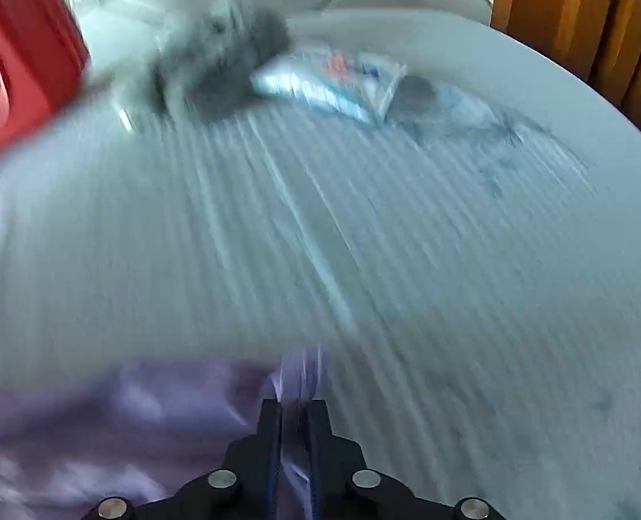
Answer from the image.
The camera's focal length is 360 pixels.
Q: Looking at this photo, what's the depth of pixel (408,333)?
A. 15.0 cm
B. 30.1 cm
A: A
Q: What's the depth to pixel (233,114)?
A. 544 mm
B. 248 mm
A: B
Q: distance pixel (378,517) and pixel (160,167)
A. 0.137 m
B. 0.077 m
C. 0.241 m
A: C
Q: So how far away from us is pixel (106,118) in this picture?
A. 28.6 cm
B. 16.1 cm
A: A
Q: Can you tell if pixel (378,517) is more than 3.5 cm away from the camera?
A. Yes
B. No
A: A
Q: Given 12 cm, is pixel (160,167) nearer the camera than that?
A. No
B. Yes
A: A
